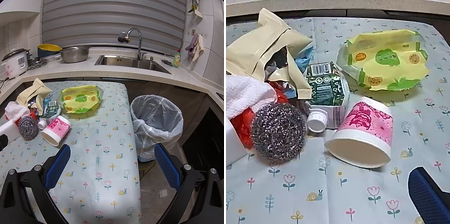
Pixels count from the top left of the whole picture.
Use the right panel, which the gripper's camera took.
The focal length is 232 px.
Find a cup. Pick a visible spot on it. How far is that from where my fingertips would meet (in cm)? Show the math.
Where the fingertips would meet: at (312, 163), depth ≈ 13.1 cm
Cup: at (361, 135), depth ≈ 26.6 cm
Forward = object depth − fingertip depth = 26.6 − 13.1 = 13.5 cm
Right of the fingertips ≈ 5.7 cm
Down from the fingertips ≈ 0.3 cm
Total distance = √(forward² + right² + down²) = √(13.5² + 5.7² + 0.3²) = 14.7 cm
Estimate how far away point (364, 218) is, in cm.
24.0
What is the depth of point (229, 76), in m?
0.305
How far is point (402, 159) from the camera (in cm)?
28.9
